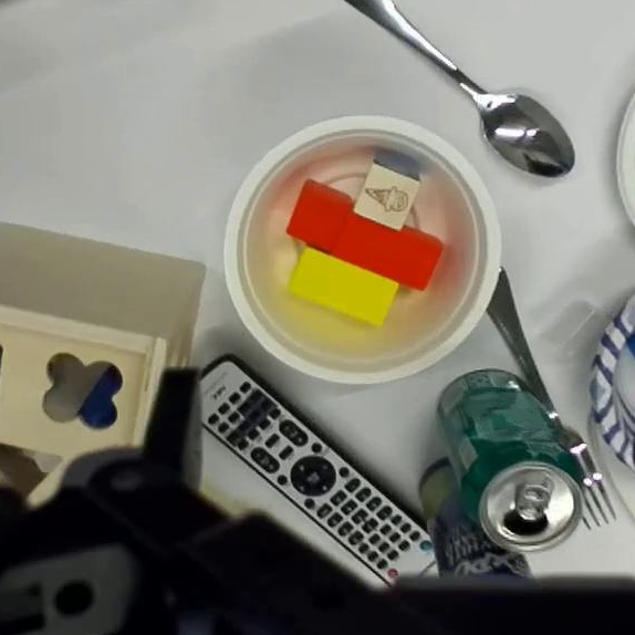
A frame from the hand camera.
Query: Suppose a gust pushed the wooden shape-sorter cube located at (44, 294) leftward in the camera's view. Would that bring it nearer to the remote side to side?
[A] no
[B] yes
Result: [A]
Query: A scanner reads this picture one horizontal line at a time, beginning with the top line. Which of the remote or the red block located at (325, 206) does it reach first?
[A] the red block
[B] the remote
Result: [A]
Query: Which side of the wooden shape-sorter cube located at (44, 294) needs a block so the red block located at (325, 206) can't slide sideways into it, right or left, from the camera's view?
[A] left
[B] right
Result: [B]
